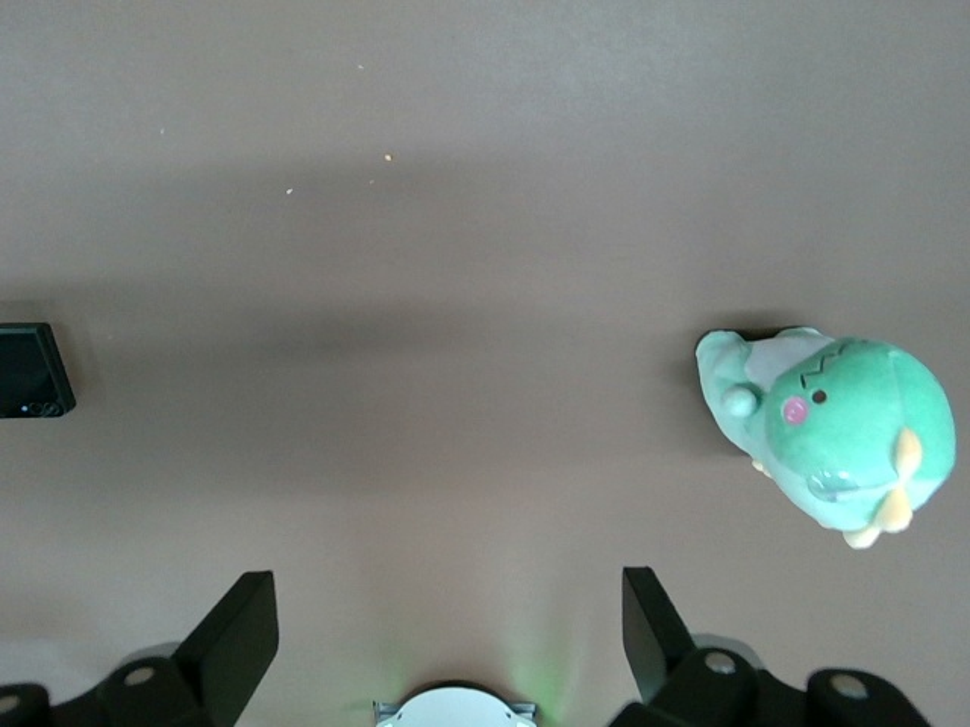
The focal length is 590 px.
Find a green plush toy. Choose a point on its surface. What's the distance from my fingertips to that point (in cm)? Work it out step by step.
Where the fingertips would meet: at (449, 579), depth ≈ 16.4 cm
Green plush toy: at (843, 420), depth ≈ 33.9 cm
Forward = object depth - fingertip depth = 33.9 - 16.4 = 17.5 cm
Right of the fingertips ≈ 21.8 cm
Down from the fingertips ≈ -2.8 cm
Distance = √(forward² + right² + down²) = √(17.5² + 21.8² + (-2.8)²) = 28.1 cm
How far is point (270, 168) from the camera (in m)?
0.44
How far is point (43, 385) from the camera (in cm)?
49.4
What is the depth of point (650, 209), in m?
0.45
